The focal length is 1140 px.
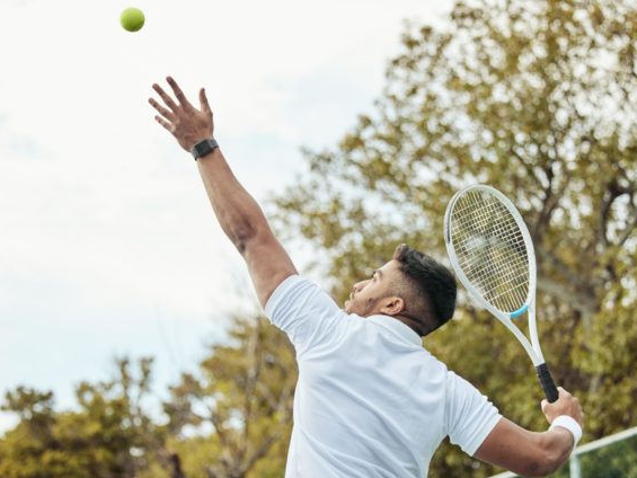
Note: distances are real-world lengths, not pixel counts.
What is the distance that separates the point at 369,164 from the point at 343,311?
15.0 meters

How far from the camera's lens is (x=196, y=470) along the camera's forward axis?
74.6 ft

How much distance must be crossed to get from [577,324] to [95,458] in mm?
11607

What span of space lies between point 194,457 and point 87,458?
3438mm

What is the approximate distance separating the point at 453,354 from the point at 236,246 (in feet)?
44.1

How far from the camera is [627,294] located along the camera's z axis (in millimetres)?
14271

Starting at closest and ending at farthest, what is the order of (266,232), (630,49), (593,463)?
(266,232) < (593,463) < (630,49)

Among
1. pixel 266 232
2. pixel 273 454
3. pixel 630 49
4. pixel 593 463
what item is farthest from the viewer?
pixel 273 454

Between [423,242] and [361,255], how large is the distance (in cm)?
106

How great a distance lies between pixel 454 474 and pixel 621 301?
3665 millimetres

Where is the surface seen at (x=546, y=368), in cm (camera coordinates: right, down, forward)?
(75, 43, 375)

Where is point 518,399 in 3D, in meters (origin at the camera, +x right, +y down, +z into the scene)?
(2.64, 2.13, 15.04)

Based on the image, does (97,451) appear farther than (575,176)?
Yes

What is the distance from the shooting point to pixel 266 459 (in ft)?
67.2

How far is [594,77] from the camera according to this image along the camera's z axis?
15.7 m

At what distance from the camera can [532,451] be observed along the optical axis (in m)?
2.91

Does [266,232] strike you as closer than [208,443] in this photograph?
Yes

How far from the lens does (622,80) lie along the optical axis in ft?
51.1

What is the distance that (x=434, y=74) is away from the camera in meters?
17.0

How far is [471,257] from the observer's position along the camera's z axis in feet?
14.3

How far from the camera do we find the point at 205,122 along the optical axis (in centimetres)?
309

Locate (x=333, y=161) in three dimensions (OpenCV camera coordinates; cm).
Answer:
(24, -126, 1849)

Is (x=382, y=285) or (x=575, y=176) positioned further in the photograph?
(x=575, y=176)
